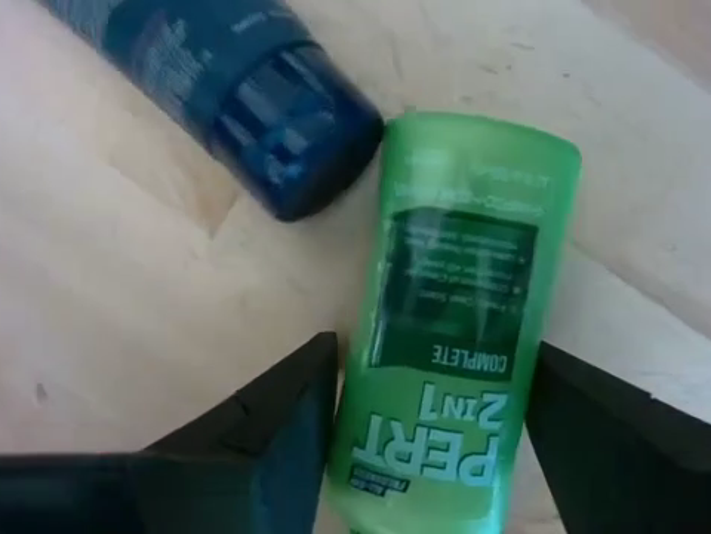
**How far into the scene is the point located at column 462, row 297, counting from the camera?**
Close to 9 cm.

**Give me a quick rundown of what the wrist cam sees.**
A green Pert 2in1 bottle lies upside down in the view between two dark gripper fingers. A dark blue tube or bottle with a glossy cap is at the top left. Both are on a pale, wood-like surface with a few marks.

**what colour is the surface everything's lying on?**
Pale beige or off-white

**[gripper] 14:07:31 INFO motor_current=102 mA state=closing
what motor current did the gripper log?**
102 mA

**The point located at column 462, row 297 and the dark tube located at column 240, row 82: distance?**
Estimated: 6 cm.

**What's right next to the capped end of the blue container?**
The green bottle's end is right beside the blue cap.

